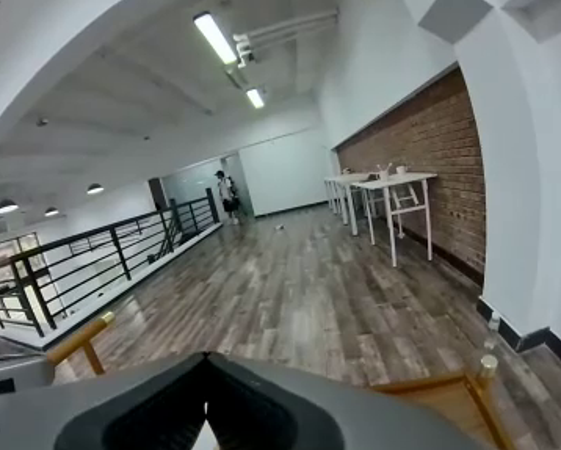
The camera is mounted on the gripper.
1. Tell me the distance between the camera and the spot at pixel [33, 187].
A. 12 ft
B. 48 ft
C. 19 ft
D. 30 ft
A. 12 ft
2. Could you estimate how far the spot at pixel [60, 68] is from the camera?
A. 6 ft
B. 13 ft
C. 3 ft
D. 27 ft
C. 3 ft
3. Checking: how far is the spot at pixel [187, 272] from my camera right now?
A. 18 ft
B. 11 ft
B. 11 ft
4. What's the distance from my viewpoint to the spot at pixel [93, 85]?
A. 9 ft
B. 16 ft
A. 9 ft
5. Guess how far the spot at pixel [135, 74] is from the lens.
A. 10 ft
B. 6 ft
A. 10 ft
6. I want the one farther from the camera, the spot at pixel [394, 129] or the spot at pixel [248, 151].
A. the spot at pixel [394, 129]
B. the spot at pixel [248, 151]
B. the spot at pixel [248, 151]
